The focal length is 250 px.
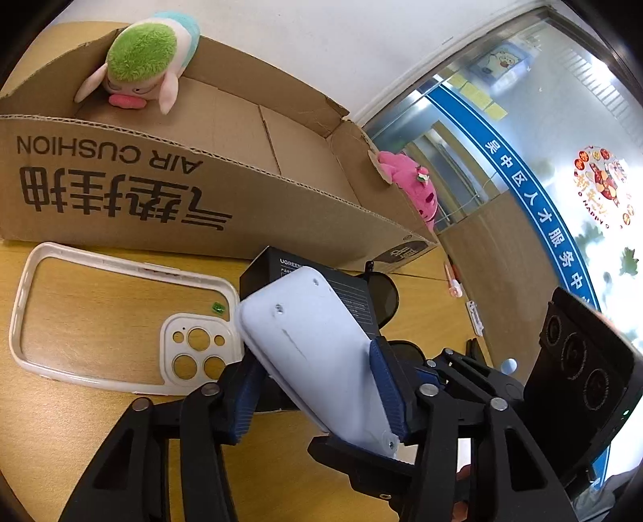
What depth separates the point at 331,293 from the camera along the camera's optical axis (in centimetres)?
13.0

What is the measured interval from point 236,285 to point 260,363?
8.7cm

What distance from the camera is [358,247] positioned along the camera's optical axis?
226mm

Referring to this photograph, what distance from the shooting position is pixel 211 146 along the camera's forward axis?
0.224 m

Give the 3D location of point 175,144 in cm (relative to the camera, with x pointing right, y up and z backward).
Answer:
(-5.9, 4.8, -8.0)

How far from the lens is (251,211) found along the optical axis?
13.6 centimetres

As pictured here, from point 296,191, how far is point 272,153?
20.4cm

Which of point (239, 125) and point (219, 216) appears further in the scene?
point (239, 125)

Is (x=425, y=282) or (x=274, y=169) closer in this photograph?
(x=274, y=169)

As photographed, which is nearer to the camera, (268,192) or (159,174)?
(159,174)

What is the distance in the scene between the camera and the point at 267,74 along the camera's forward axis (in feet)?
1.073

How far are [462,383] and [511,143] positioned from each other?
0.935 m

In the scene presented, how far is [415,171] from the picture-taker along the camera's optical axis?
0.527 metres

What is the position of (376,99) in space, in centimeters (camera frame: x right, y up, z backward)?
(24.1, 71.9, -90.4)

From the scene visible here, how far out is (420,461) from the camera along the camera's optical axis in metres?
0.045

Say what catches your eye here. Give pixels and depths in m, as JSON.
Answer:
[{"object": "pen", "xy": [451, 281], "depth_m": 0.602}, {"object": "white phone case", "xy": [109, 321], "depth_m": 0.096}, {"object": "pink plush", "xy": [413, 184], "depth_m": 0.523}]

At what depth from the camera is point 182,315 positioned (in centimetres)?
12.9

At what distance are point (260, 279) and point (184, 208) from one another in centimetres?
6.4
